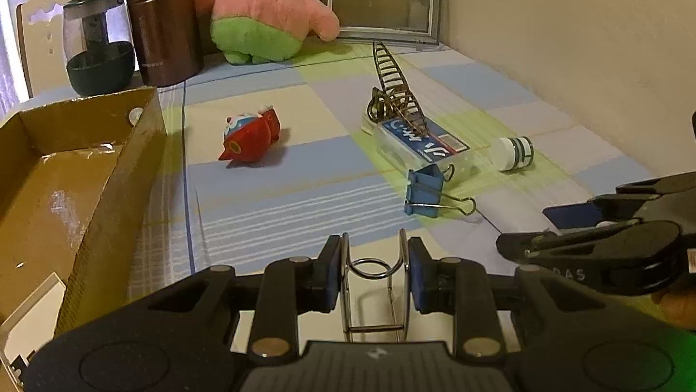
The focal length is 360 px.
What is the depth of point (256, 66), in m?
0.526
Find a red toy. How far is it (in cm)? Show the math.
Location: (248, 135)
Edges: (248, 162), (252, 115)
Size in the image = √((252 - 248)² + (162 - 115)²) = 47 px
Actual size ≈ 4.3 cm
Distance from the camera = focal length × actual size / size in the image = 360 × 4.3 / 47 = 32.9 cm
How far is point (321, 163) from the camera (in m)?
0.335
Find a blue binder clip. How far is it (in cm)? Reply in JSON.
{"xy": [425, 183], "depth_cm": 26.5}
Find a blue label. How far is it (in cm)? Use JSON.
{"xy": [439, 144], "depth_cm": 31.2}
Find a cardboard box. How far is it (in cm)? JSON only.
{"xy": [76, 166], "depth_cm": 29.7}
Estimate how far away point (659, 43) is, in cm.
29.5
